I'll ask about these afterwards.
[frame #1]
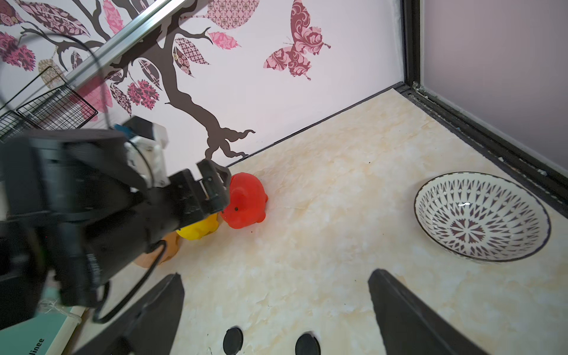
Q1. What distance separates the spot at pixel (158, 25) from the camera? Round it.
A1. Around 0.47 metres.

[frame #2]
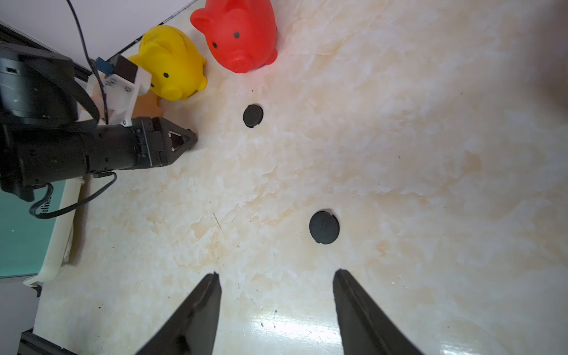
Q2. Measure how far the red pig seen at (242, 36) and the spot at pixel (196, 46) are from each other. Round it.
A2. Around 0.24 metres.

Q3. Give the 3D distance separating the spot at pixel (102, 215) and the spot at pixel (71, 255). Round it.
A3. Around 0.14 metres.

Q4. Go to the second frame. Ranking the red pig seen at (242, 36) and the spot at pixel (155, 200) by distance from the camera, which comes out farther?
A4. The spot at pixel (155, 200).

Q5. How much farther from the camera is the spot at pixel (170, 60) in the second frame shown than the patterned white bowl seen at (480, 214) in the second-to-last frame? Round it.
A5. 0.05 metres.

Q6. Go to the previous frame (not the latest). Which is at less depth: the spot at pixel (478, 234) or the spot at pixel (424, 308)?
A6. The spot at pixel (424, 308).

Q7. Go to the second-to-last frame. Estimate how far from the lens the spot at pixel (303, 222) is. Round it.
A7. Around 0.42 metres.

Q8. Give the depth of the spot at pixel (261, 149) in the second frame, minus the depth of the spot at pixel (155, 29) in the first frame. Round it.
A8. -0.20 metres.

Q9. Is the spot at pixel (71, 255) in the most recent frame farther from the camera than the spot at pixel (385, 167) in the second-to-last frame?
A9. Yep.

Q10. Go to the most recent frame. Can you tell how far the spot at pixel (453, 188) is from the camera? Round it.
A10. Around 0.20 metres.

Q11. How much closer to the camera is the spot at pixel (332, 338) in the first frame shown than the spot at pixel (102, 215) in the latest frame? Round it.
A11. 0.19 metres.

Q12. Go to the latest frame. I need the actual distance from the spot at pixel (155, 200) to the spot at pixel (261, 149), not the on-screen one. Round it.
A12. Around 0.25 metres.

